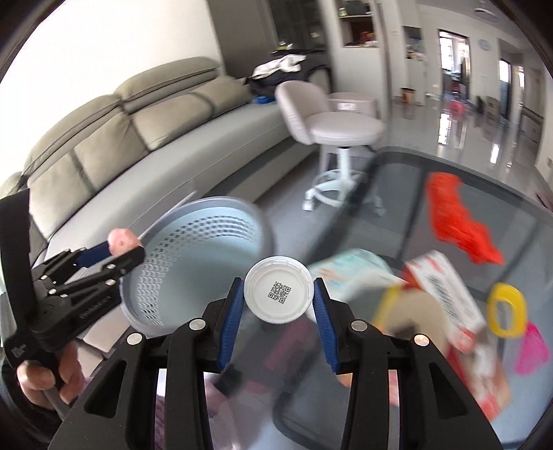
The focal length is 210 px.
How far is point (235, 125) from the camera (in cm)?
72.8
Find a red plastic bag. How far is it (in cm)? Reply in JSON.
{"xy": [453, 225], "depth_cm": 20.6}
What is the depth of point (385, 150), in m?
0.450
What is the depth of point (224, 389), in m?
0.174
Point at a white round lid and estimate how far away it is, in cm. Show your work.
Position in the image: (279, 288)
Edge pixels: (279, 256), (279, 323)
Apparent span = 323 - 256 = 67 px
Real span ~ 4.0 cm
Distance = focal length * real span / apparent span = 210 * 4.0 / 67 = 12.5 cm
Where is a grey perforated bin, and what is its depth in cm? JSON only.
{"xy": [206, 242], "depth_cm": 42.8}
